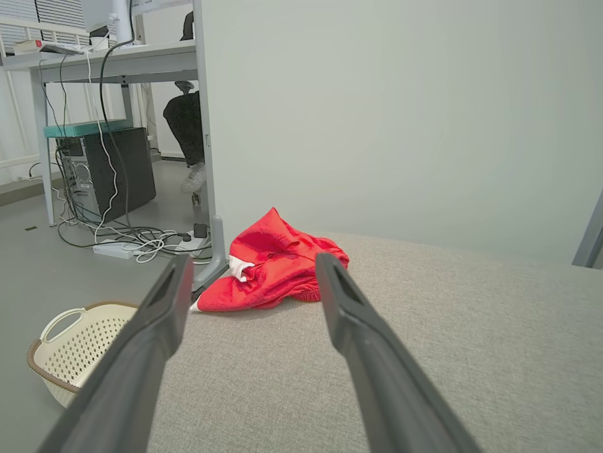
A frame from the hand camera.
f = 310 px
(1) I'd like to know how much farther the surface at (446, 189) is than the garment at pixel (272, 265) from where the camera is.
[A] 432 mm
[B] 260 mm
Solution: [A]
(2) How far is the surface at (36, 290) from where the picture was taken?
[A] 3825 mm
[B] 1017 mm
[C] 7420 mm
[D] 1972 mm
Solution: [B]
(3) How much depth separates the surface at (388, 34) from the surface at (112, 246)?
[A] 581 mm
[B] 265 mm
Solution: [A]
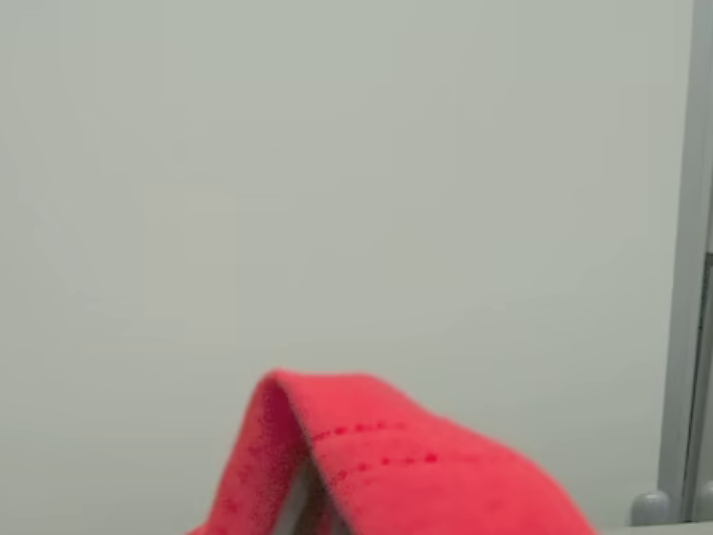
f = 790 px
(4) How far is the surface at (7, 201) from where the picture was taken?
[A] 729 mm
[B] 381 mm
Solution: [A]
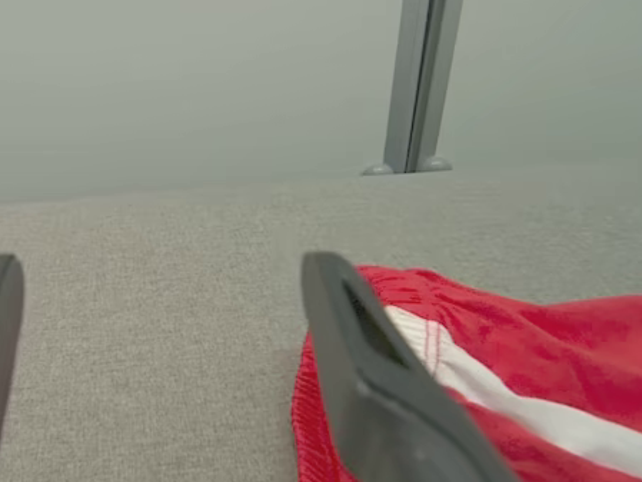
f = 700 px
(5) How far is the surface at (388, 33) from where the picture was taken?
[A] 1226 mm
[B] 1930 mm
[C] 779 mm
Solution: [C]
